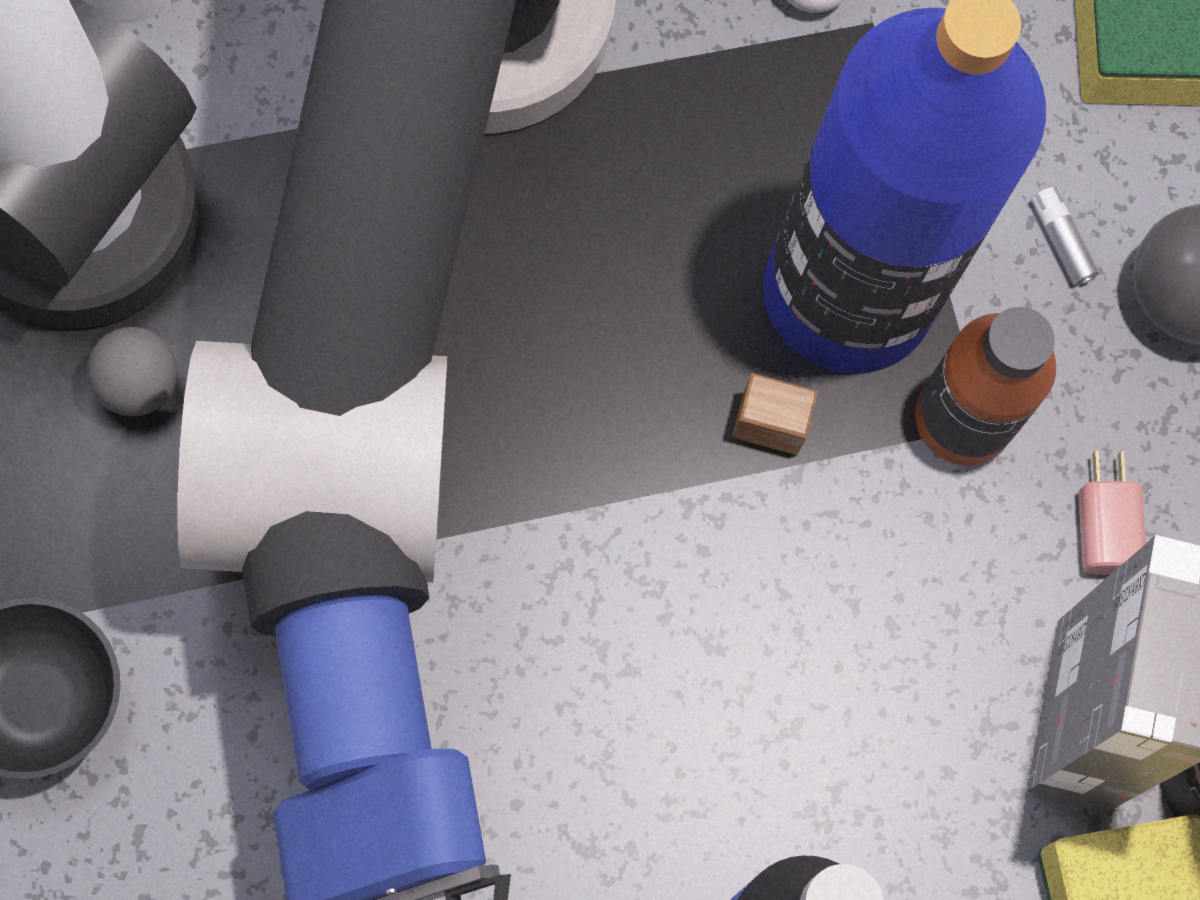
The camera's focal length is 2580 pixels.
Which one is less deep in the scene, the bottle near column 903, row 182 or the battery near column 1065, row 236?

The bottle.

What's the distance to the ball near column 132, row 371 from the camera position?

1.22 m.

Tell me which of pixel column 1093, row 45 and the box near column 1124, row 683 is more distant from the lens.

Pixel column 1093, row 45.

